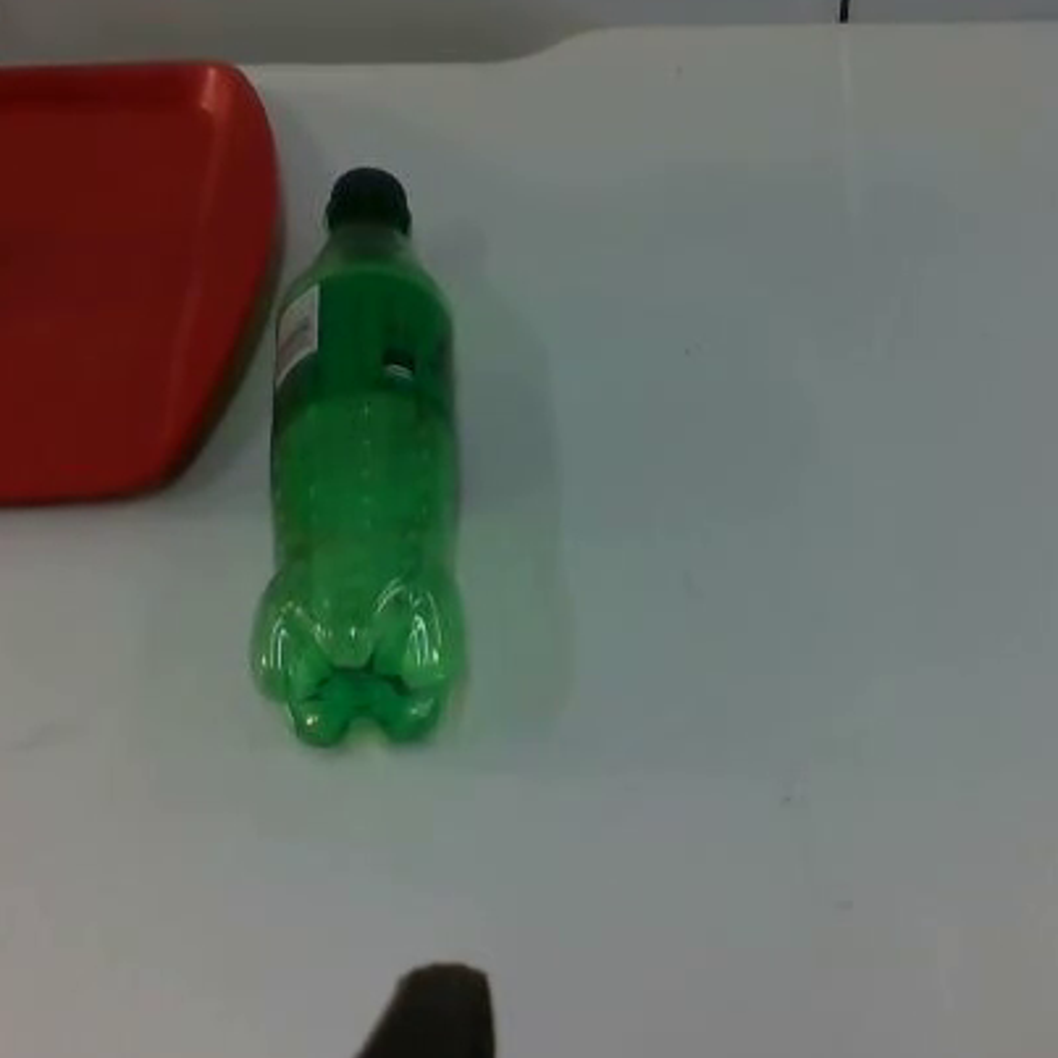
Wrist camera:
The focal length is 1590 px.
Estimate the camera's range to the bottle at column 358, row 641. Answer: roughly 44.8 cm
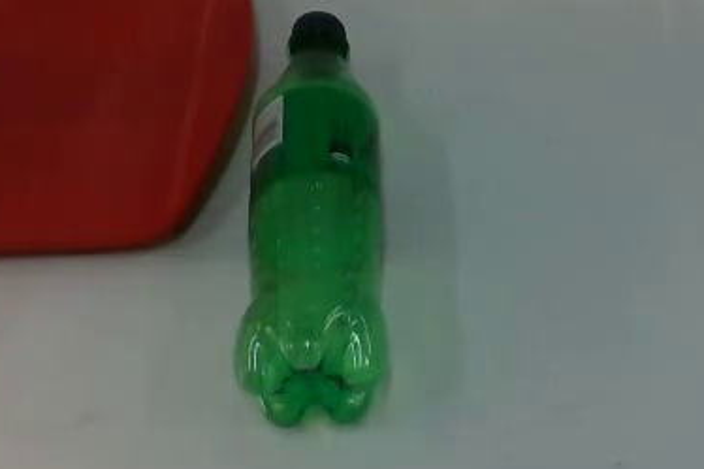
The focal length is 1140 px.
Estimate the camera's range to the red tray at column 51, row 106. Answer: roughly 61.5 cm
